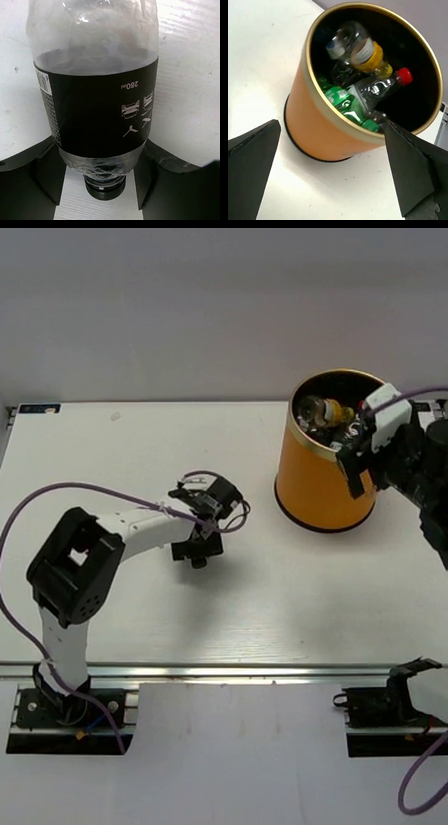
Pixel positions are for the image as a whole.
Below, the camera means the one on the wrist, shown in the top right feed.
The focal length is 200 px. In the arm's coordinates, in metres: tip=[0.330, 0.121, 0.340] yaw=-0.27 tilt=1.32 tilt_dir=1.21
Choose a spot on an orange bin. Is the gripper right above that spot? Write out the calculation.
Orange bin: pixel (312, 125)
Spot straight below the gripper: (289, 167)
Error right in the image ≈ 0.013 m
Error up in the image ≈ 0.045 m
Image right, in the arm's axes = (cos(yaw), sin(yaw)) = (cos(-0.27), sin(-0.27)) = (0.964, -0.267)
Image up, in the arm's axes = (-sin(yaw), cos(yaw)) = (0.267, 0.964)
Move = error right · image right + error up · image up = 0.013 · (0.964, -0.267) + 0.045 · (0.267, 0.964) = (0.025, 0.040) m
New position = tip + move = (0.330, 0.121) + (0.025, 0.040) = (0.355, 0.161) m
Length of the move = √(0.025² + 0.040²) = 0.047 m
Lined up (within 0.02 m)? 0.047 ≥ 0.02, so no
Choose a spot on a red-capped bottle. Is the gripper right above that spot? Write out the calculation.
Red-capped bottle: pixel (385, 85)
Spot straight below the gripper: (289, 167)
Error right in the image ≈ 0.139 m
Error up in the image ≈ 0.130 m
Image right, in the arm's axes = (cos(yaw), sin(yaw)) = (cos(-0.27), sin(-0.27)) = (0.964, -0.267)
Image up, in the arm's axes = (-sin(yaw), cos(yaw)) = (0.267, 0.964)
Move = error right · image right + error up · image up = 0.139 · (0.964, -0.267) + 0.130 · (0.267, 0.964) = (0.169, 0.088) m
New position = tip + move = (0.330, 0.121) + (0.169, 0.088) = (0.499, 0.209) m
Length of the move = √(0.169² + 0.088²) = 0.191 m
Lined up (within 0.02 m)? 0.191 ≥ 0.02, so no
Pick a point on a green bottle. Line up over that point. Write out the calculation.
Green bottle: pixel (342, 102)
Spot straight below the gripper: (289, 167)
Error right in the image ≈ 0.052 m
Error up in the image ≈ 0.078 m
Image right, in the arm's axes = (cos(yaw), sin(yaw)) = (cos(-0.27), sin(-0.27)) = (0.964, -0.267)
Image up, in the arm's axes = (-sin(yaw), cos(yaw)) = (0.267, 0.964)
Move = error right · image right + error up · image up = 0.052 · (0.964, -0.267) + 0.078 · (0.267, 0.964) = (0.071, 0.061) m
New position = tip + move = (0.330, 0.121) + (0.071, 0.061) = (0.401, 0.182) m
Length of the move = √(0.071² + 0.061²) = 0.094 m
Lined up to begin with (within 0.02 m)? 0.094 ≥ 0.02, so no
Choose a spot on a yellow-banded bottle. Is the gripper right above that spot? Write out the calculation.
Yellow-banded bottle: pixel (366, 55)
Spot straight below the gripper: (289, 167)
Error right in the image ≈ 0.090 m
Error up in the image ≈ 0.165 m
Image right, in the arm's axes = (cos(yaw), sin(yaw)) = (cos(-0.27), sin(-0.27)) = (0.964, -0.267)
Image up, in the arm's axes = (-sin(yaw), cos(yaw)) = (0.267, 0.964)
Move = error right · image right + error up · image up = 0.090 · (0.964, -0.267) + 0.165 · (0.267, 0.964) = (0.131, 0.135) m
New position = tip + move = (0.330, 0.121) + (0.131, 0.135) = (0.461, 0.256) m
Length of the move = √(0.131² + 0.135²) = 0.188 m
Lined up (within 0.02 m)? 0.188 ≥ 0.02, so no
